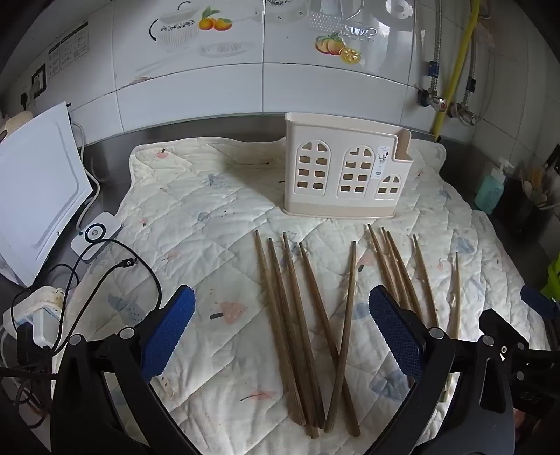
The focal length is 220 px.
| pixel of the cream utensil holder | (344, 171) |
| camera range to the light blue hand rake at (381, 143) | Light blue hand rake not visible. |
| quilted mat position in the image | (196, 210) |
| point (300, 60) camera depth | 32.8 cm. |
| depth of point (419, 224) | 32.0 cm. |
